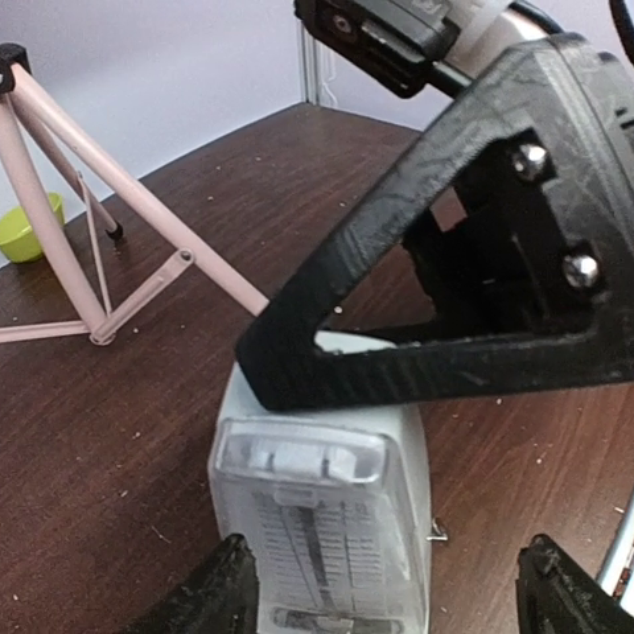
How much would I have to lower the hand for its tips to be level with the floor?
approximately 166 millimeters
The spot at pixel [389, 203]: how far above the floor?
approximately 231 millimeters
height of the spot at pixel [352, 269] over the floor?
approximately 221 millimeters
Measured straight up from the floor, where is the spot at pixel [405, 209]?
approximately 230 millimeters
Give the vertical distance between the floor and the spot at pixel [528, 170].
approximately 237 millimeters
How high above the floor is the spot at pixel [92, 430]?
approximately 0 millimeters
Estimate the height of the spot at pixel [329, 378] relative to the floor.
approximately 204 millimeters
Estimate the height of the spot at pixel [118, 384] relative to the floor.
approximately 0 millimeters
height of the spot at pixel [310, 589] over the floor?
approximately 143 millimeters
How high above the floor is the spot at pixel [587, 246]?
approximately 229 millimeters
